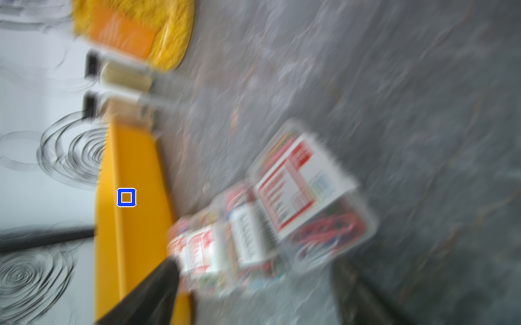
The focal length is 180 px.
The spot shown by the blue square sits 22 centimeters from the gripper's fingertips.
